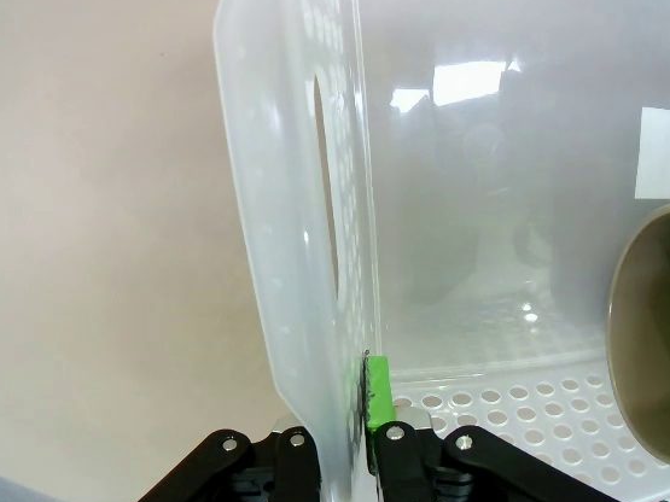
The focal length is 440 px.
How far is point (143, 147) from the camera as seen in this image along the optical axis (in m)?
0.166

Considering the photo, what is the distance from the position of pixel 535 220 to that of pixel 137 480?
0.299 metres

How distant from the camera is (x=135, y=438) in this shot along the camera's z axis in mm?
239

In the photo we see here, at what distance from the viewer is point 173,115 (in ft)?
0.522

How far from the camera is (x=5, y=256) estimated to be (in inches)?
7.86

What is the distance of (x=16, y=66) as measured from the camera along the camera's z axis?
157 mm

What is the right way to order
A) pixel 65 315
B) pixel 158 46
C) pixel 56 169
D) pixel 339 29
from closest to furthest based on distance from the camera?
pixel 339 29, pixel 158 46, pixel 56 169, pixel 65 315

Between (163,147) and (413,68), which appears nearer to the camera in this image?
(413,68)

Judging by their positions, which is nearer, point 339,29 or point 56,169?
point 339,29

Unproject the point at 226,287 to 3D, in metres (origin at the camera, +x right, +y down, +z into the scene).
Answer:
(-0.047, 0.016, 0.186)

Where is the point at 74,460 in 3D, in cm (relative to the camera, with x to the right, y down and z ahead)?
(-20.1, 16.0, 26.7)

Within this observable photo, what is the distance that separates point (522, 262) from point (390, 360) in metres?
0.069

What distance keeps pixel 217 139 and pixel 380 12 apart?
77 millimetres

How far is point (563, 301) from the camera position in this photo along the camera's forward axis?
162mm

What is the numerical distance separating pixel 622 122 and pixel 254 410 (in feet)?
0.698

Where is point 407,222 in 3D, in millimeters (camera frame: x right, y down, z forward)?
(26, -10, 156)

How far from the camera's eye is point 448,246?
0.157 m

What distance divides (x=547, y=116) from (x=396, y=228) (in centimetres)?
6.9

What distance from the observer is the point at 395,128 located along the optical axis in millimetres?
144

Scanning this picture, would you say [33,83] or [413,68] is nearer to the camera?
[413,68]

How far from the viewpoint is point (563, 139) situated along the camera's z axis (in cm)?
13.8

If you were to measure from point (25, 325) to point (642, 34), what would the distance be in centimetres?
34.3

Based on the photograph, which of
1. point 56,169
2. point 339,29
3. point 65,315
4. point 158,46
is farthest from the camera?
point 65,315
